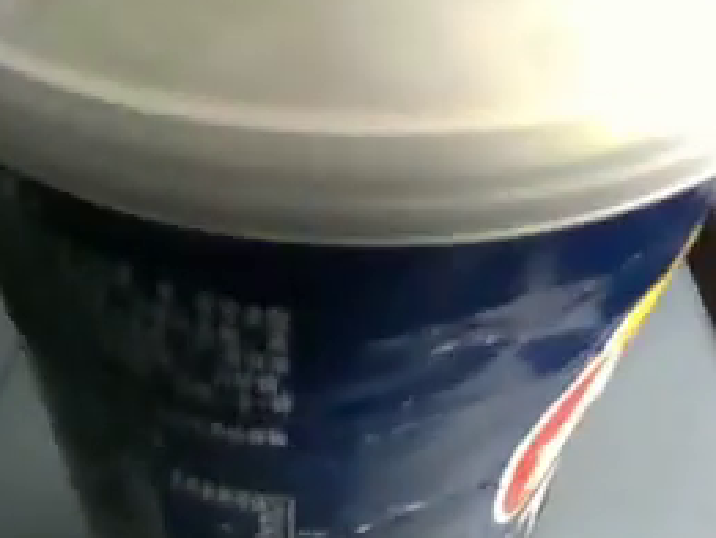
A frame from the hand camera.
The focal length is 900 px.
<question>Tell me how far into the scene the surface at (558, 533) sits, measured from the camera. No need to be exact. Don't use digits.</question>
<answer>Twenty-five centimetres.</answer>
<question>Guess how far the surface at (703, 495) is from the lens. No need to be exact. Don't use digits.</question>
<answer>Twenty-six centimetres.</answer>
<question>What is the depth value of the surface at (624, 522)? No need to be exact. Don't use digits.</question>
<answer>Twenty-five centimetres.</answer>
